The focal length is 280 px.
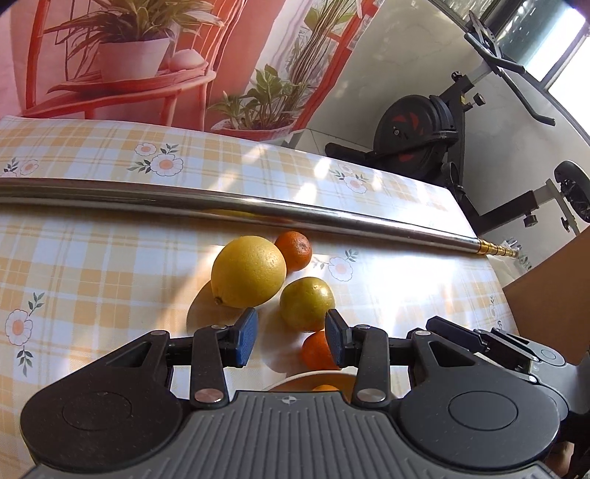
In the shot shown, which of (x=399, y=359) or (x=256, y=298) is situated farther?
(x=256, y=298)

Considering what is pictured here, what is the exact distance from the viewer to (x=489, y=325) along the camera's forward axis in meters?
0.354

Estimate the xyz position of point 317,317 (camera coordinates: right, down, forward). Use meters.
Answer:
(0.022, 0.053, 0.211)

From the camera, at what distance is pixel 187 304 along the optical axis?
21.0cm

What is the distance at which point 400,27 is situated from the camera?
896 millimetres

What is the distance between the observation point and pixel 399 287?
315 mm

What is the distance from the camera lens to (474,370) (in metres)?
0.062

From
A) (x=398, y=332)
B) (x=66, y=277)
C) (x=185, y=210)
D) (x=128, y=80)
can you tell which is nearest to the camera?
(x=66, y=277)

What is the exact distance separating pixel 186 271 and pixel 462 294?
38.7cm

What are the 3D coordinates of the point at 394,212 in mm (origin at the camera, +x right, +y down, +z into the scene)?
(161, -57, 401)

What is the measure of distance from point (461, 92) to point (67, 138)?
1.256 m

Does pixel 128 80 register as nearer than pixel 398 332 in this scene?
No

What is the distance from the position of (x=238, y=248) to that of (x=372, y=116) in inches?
56.69

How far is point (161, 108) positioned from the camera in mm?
485

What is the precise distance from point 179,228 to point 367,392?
0.226 meters

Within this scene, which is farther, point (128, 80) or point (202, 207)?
point (128, 80)

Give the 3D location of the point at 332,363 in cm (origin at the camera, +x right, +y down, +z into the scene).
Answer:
(3.4, 8.8, 20.1)

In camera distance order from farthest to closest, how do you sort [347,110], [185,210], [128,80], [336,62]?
[347,110], [336,62], [128,80], [185,210]

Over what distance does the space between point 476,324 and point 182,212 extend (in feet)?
1.397

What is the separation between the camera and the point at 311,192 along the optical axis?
347 millimetres

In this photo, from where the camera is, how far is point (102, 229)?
209mm

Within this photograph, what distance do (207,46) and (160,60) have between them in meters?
0.111

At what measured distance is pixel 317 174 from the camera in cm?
37.6
